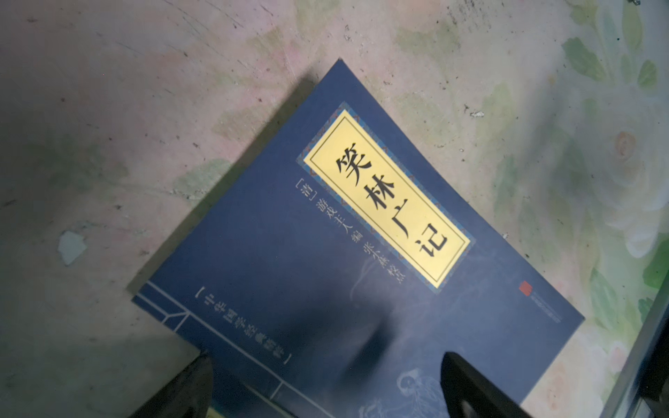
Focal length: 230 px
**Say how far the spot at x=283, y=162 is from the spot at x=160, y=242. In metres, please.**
About 0.063 m.

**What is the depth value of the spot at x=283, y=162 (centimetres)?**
About 10.6 cm.

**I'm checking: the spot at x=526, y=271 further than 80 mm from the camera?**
Yes.

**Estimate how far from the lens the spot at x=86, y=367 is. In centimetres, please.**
About 9.4 cm.

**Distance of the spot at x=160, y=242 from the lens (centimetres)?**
About 10.3 cm.

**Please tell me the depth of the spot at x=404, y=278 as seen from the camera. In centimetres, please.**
About 11.7 cm.

